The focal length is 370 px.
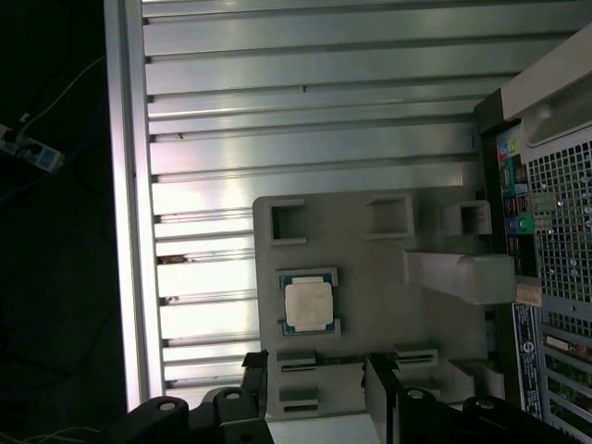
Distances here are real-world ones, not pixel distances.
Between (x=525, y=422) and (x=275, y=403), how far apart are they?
0.276 metres

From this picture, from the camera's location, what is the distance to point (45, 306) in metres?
1.137

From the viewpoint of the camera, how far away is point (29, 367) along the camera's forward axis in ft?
3.712

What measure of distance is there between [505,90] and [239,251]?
0.896 ft

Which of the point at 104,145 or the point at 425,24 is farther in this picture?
the point at 104,145

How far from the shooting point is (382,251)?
1.152ft

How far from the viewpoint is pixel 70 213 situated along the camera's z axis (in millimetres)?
1152

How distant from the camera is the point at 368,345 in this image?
347mm

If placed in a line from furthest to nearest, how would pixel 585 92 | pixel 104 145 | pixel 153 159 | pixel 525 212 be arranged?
pixel 104 145
pixel 153 159
pixel 525 212
pixel 585 92

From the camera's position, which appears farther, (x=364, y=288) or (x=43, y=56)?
(x=43, y=56)

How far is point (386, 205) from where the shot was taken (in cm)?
35.2

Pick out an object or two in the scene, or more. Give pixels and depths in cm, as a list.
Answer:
- cpu (308, 304): 33.3 cm

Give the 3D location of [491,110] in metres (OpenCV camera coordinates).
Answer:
(0.176, -0.104, 0.325)

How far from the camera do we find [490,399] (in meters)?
0.104

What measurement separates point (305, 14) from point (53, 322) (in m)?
1.207

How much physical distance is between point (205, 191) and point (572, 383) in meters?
0.360

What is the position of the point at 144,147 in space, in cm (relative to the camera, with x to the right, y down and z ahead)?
(-14.7, -7.7, 35.5)

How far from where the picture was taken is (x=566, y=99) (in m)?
0.264
